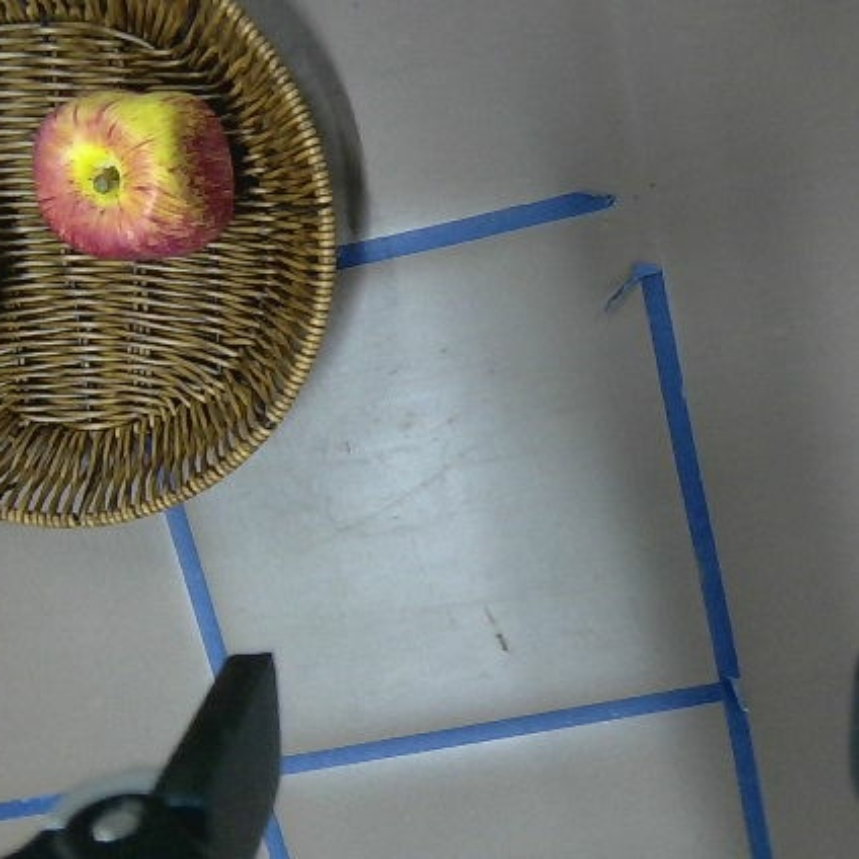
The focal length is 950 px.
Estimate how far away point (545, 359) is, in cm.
41.8
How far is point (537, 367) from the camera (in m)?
0.42
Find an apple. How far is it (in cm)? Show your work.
Location: (130, 165)
Edges: (35, 176), (231, 176)
Apparent span = 231 - 35 = 196 px
True span ≈ 7.1 cm
Distance = focal length * true span / apparent span = 950 * 7.1 / 196 = 34.4 cm
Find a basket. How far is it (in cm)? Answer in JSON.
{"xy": [118, 383], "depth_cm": 42.6}
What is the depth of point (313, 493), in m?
0.44
